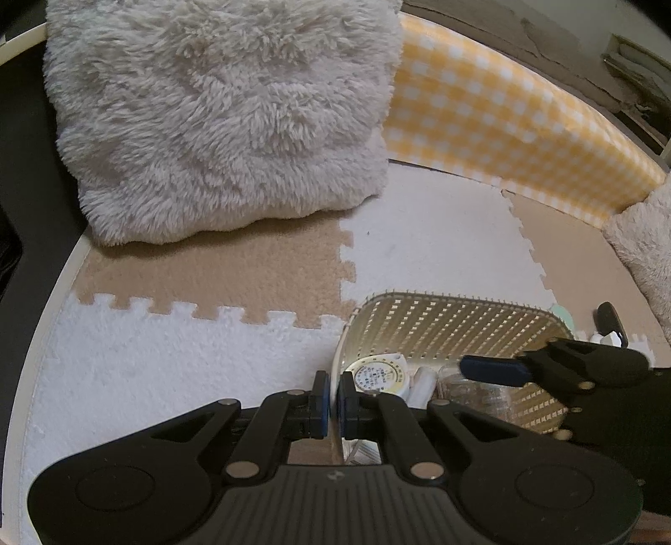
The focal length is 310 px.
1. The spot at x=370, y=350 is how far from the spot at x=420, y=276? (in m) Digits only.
0.128
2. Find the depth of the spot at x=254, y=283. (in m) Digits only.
0.290
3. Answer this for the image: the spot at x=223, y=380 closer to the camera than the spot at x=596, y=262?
yes
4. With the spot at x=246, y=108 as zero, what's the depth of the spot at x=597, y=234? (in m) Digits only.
0.280
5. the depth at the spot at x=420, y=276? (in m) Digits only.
0.328
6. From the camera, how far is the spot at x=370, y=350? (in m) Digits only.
0.240
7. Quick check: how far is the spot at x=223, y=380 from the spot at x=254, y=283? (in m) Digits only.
0.098
